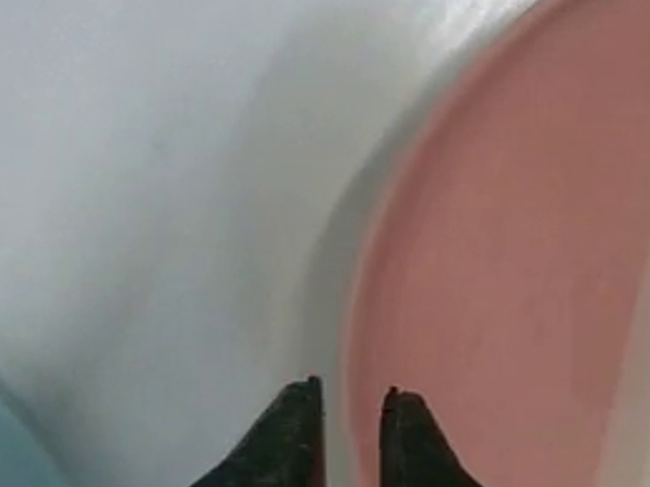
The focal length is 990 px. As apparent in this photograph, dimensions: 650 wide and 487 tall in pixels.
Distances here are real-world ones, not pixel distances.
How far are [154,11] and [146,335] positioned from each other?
0.077m

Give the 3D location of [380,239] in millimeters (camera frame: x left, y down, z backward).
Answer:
(-11, -1, -187)

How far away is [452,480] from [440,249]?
9.1 cm

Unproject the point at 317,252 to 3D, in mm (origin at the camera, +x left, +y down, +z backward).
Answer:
(1, 2, -238)

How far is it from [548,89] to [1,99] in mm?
131

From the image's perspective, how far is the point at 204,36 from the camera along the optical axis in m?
0.233

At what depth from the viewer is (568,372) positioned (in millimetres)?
206

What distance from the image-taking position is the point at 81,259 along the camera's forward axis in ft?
0.795

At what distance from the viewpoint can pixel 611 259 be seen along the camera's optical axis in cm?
19.5

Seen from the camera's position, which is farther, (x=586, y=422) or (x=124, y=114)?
(x=124, y=114)

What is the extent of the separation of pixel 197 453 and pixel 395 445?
0.469 feet

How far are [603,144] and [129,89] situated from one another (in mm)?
112

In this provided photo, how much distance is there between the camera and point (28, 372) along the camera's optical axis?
0.248 meters

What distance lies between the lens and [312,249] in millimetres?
238

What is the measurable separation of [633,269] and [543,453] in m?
0.046

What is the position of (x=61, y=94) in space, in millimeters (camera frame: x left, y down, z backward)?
(61, -35, -237)

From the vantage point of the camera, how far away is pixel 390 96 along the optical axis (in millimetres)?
232

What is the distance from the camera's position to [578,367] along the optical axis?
0.206 m

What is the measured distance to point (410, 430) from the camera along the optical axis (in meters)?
0.120
